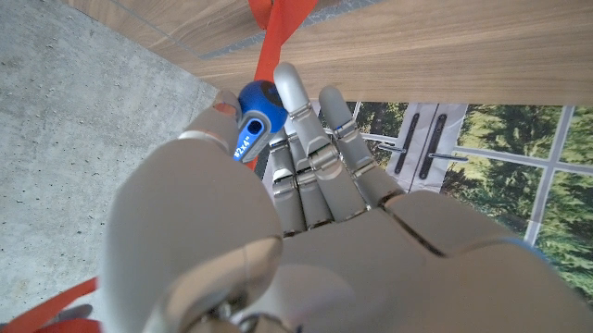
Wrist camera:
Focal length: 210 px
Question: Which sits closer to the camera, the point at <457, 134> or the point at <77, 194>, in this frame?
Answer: the point at <457, 134>

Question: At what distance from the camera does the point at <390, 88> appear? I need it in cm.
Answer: About 41.3 centimeters from the camera.

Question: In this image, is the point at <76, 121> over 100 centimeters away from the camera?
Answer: No.

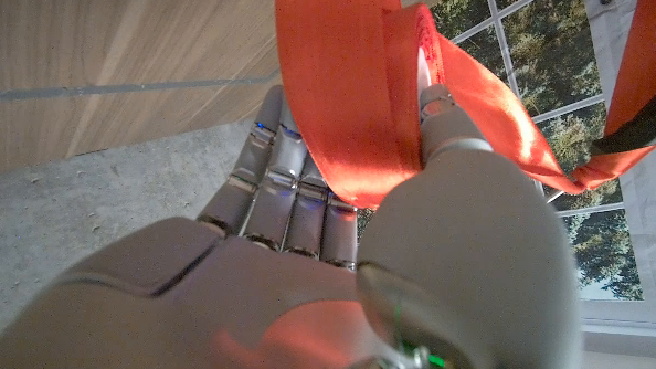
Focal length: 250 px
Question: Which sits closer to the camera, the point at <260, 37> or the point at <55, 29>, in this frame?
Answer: the point at <55, 29>

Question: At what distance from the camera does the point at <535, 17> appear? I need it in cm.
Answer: About 44.3 centimeters from the camera.

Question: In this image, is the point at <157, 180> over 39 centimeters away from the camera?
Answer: Yes.

